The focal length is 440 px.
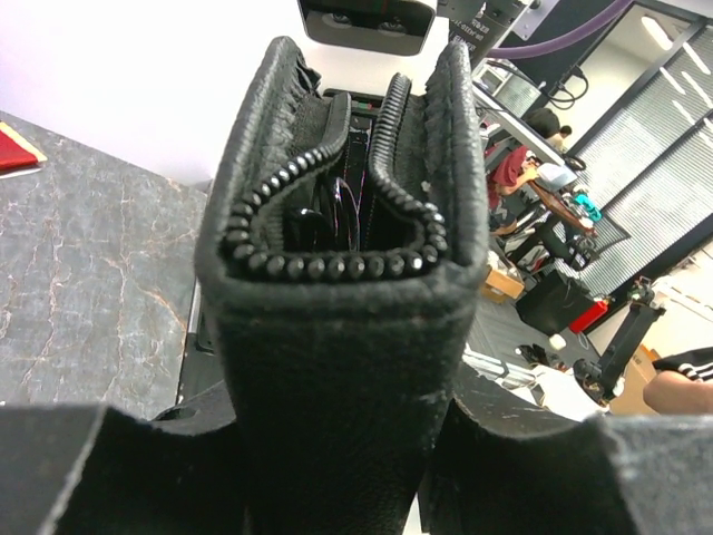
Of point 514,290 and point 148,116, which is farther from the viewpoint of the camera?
point 514,290

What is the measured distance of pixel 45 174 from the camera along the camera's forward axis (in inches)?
24.04

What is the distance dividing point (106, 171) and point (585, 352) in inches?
163.69

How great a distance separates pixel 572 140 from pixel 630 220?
0.980 m

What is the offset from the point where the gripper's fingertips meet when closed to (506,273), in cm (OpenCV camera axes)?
(120.4, 1.9, 351.8)

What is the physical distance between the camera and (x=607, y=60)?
4.270 metres

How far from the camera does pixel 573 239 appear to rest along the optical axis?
155.45 inches

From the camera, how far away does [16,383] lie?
410 mm

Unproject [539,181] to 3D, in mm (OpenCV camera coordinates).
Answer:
(1384, -690, 3409)

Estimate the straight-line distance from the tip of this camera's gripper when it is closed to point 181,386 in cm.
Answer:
43.0

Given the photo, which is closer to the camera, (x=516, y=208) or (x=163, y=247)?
(x=163, y=247)

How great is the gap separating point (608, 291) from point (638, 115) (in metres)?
1.693

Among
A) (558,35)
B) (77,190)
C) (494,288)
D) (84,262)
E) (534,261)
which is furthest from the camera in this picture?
(534,261)

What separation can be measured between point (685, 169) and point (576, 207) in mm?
1352

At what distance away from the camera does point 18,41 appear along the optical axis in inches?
24.49

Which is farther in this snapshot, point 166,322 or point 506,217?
point 506,217

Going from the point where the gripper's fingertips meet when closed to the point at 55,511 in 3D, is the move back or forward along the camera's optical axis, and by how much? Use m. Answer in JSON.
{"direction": "back", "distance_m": 0.119}

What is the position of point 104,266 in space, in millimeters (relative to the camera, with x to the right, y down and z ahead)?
(-335, -3, 559)

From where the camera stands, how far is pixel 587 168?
4.300 metres

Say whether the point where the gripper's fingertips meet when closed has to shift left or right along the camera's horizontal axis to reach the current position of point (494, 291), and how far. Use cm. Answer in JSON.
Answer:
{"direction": "right", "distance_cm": 108.3}

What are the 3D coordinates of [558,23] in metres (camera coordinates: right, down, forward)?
(0.387, -0.486, 0.855)

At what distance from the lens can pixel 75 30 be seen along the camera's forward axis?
628 mm

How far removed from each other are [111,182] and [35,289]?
25.0cm

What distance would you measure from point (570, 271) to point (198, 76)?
3998 millimetres

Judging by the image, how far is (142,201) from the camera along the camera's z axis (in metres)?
0.687

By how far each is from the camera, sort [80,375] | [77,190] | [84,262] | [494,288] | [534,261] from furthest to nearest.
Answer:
[534,261], [494,288], [77,190], [84,262], [80,375]

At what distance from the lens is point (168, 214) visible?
0.701m
